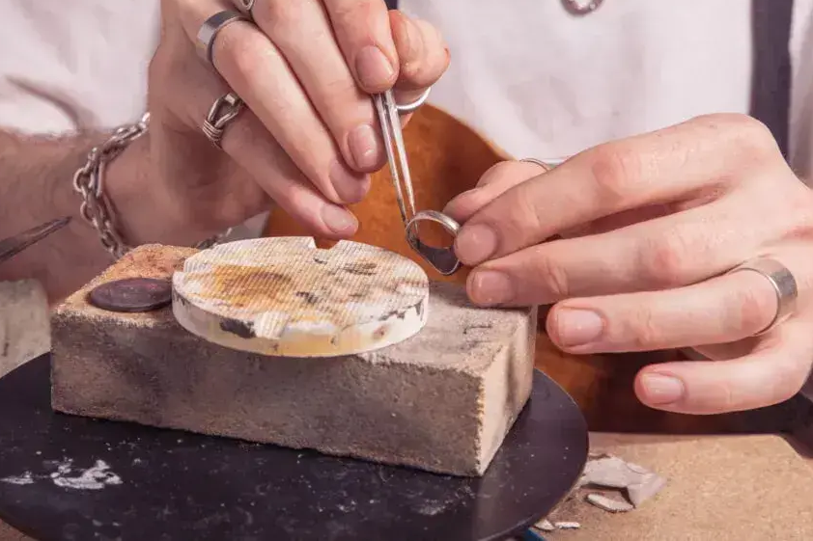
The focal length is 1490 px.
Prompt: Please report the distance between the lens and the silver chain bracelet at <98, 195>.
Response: 28.3 inches.

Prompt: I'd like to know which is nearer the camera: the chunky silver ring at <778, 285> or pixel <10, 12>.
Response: The chunky silver ring at <778, 285>.

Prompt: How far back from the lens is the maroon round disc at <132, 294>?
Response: 21.1 inches.

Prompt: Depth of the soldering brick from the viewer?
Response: 20.1 inches.

